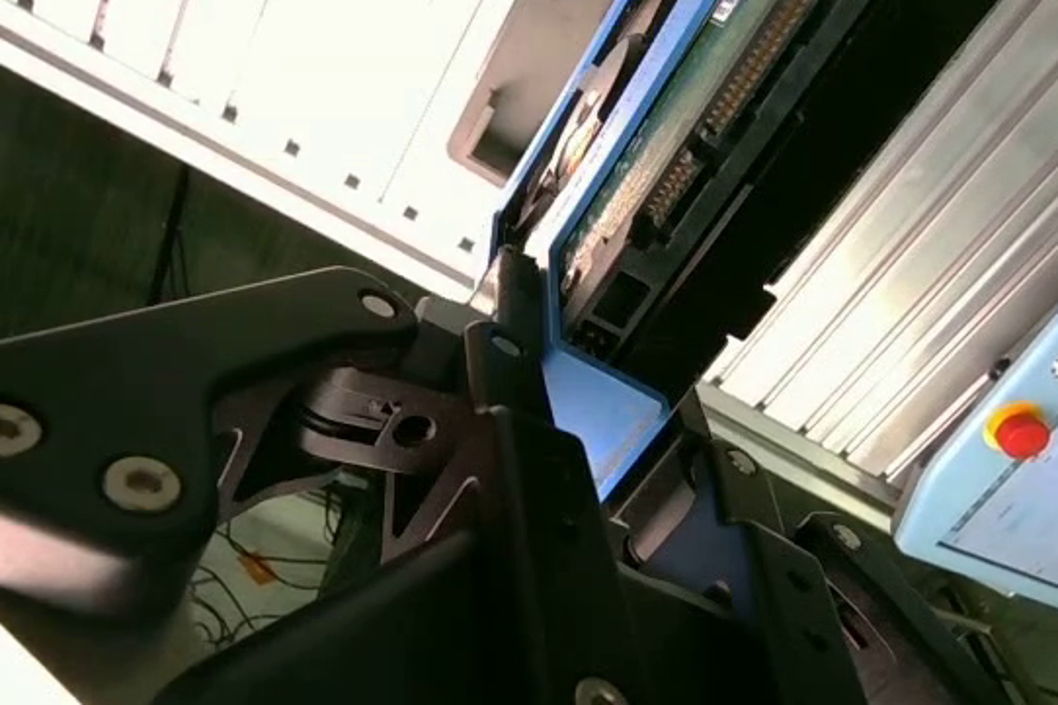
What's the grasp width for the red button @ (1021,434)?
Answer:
31 mm
